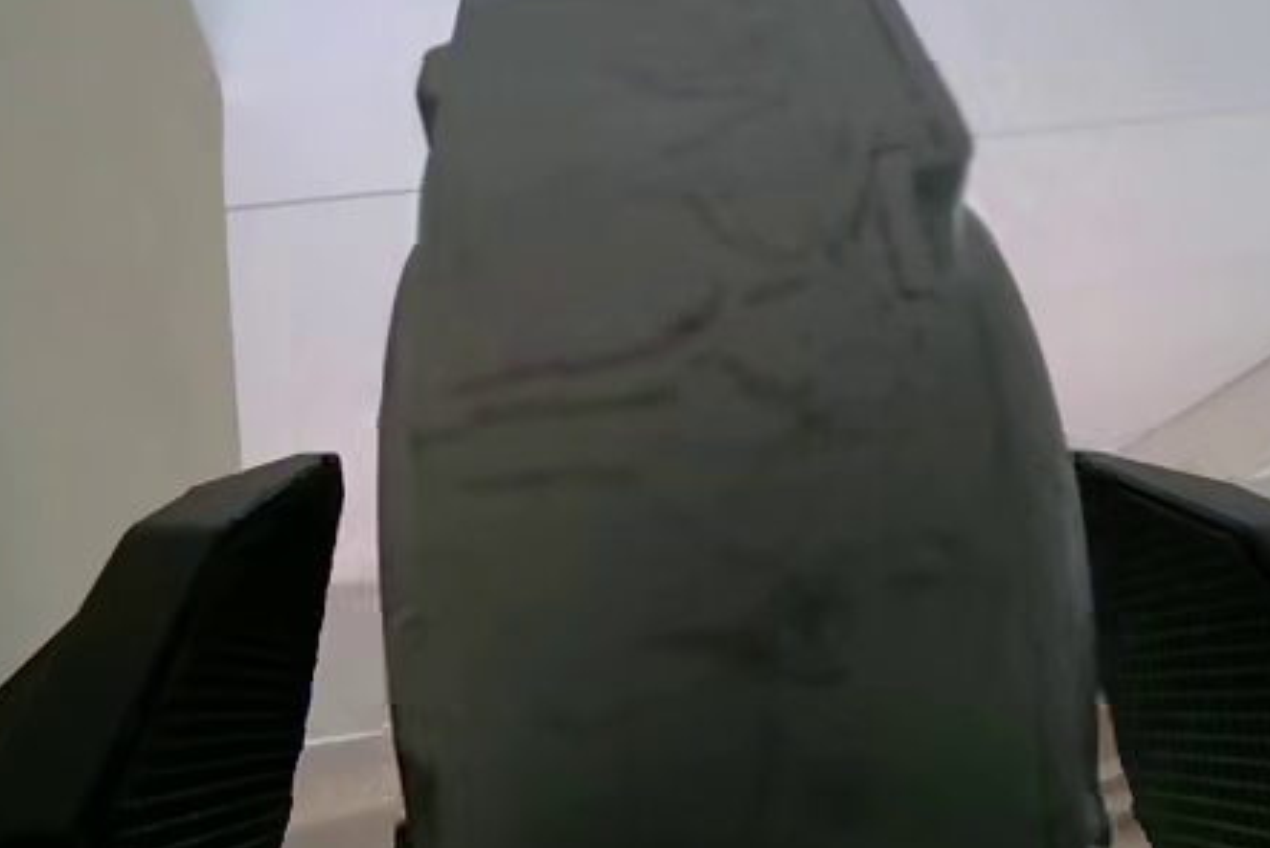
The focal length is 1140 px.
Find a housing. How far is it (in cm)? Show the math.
Pixel: (722, 553)
Opposite edges: (382, 537), (1075, 487)
Apparent size = sqrt((1075 - 382)^2 + (537 - 487)^2) = 695 px
Physical size: about 4.4 cm
Distance = focal length * physical size / apparent size = 1140 * 4.4 / 695 = 7.2 cm
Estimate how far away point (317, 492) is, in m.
0.098
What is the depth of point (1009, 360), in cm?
7.2
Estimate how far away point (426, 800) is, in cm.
6.6
